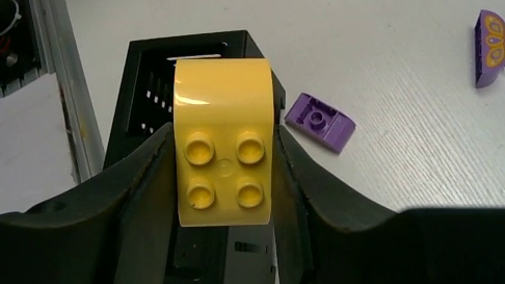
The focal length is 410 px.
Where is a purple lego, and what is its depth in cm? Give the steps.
Pixel: (311, 117)
Edges: (293, 106), (348, 138)
Span in pixels = sqrt((348 - 293)^2 + (138 - 106)^2) = 64 px
Actual span ≈ 6.0 cm
Distance = focal length * actual span / span in pixels = 410 * 6.0 / 64 = 38.4 cm
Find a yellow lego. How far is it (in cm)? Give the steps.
Pixel: (223, 96)
Edges: (223, 59), (223, 225)
Span in pixels = 225 - 59 = 166 px
Actual span ≈ 5.5 cm
Distance = focal length * actual span / span in pixels = 410 * 5.5 / 166 = 13.6 cm
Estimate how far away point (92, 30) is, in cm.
55.3
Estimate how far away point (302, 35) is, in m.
0.446
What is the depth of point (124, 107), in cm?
32.3
